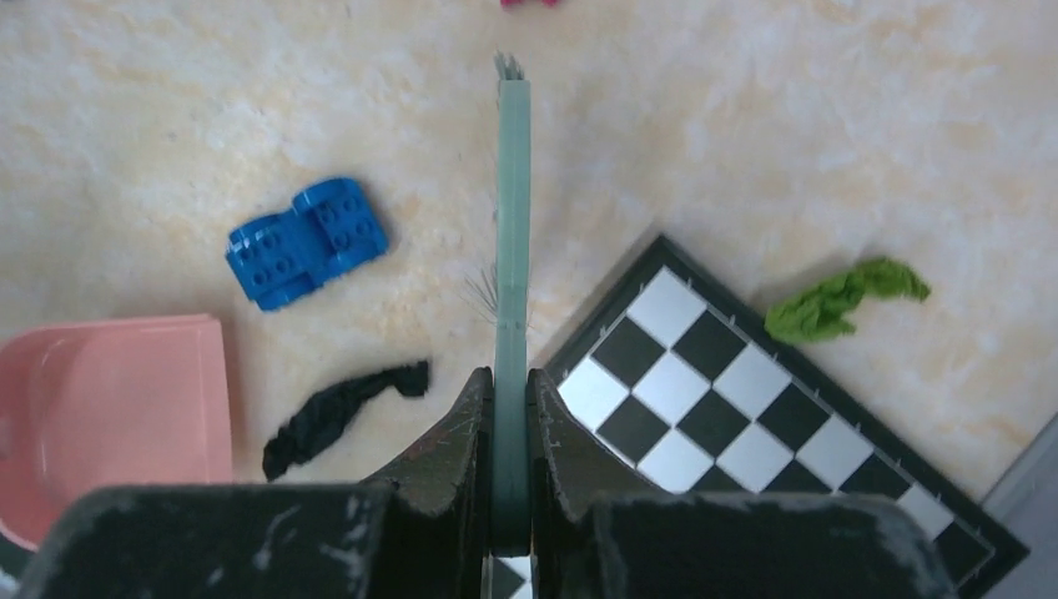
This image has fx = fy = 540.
The blue toy brick located at [296, 248] has a width of 4.8 cm.
The blue toy brick located at [296, 248] lies at a distance from the pink dustpan located at [115, 418] of about 18.5 cm.
Physically, the blue toy brick located at [296, 248] is about 9.0 cm in length.
